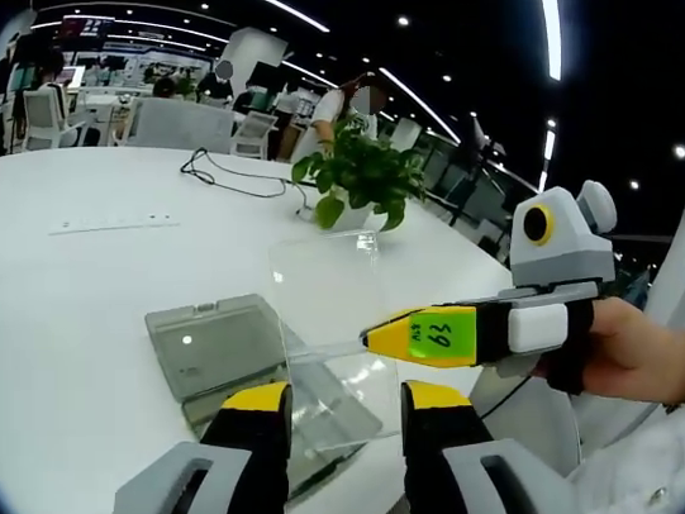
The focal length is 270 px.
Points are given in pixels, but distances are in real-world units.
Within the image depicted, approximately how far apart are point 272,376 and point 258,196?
60.6 centimetres

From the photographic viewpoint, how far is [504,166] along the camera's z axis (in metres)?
4.290

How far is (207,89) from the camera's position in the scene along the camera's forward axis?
2.860 m

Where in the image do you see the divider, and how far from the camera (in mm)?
(327, 294), 131 mm

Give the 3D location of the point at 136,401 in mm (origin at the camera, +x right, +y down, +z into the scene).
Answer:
(-203, 139, 172)

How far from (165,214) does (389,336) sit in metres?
0.538

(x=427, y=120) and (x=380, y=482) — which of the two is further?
(x=427, y=120)

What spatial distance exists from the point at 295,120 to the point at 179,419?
523.5cm

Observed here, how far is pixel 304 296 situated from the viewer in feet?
0.437

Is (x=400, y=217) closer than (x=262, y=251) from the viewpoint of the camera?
No

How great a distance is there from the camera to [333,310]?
0.128m

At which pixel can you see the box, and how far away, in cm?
[218,351], 25.3 cm

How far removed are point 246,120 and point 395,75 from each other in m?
3.429

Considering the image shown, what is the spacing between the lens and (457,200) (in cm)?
195.7

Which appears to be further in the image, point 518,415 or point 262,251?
point 262,251

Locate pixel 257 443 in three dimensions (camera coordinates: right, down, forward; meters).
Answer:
(-0.025, 0.054, 0.060)

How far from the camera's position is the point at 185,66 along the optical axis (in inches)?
143.69

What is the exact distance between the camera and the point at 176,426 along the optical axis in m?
0.178

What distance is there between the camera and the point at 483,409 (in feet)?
1.041
